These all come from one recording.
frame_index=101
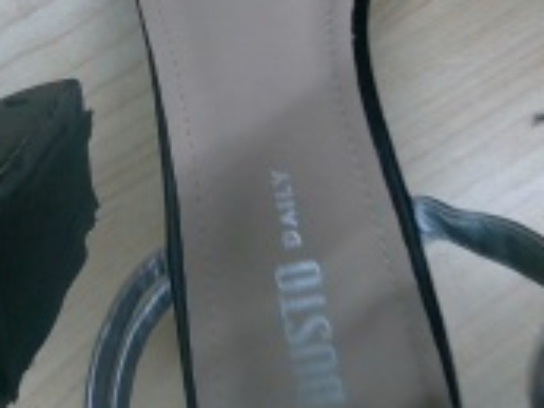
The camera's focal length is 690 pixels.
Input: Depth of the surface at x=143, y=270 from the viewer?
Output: It's 18.3 centimetres away.
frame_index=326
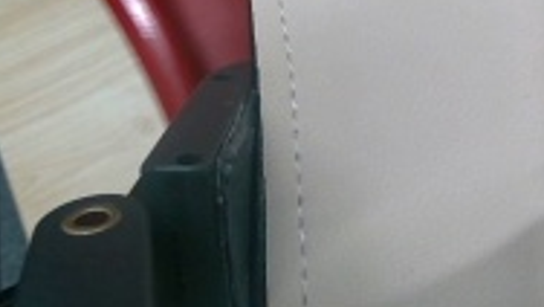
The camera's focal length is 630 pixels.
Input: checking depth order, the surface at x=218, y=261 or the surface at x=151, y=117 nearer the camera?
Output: I'd say the surface at x=218, y=261.
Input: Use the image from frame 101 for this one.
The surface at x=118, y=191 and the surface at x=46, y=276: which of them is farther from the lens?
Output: The surface at x=118, y=191 is the more distant one.
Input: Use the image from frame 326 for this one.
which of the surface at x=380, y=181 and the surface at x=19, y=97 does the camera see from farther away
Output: It's the surface at x=19, y=97.
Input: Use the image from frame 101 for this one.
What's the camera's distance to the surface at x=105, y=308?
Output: Estimated at 18.2 centimetres.
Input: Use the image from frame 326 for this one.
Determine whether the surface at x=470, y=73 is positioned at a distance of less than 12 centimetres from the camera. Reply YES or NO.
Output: YES
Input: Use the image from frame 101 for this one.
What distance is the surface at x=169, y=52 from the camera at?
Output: Close to 14.2 centimetres.
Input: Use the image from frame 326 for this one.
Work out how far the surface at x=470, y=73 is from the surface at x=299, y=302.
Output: Around 3.8 centimetres, point to point.
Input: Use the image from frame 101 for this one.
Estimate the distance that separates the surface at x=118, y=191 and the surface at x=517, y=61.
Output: 11.7 centimetres
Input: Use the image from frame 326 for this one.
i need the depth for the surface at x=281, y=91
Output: 9.0 centimetres, roughly.
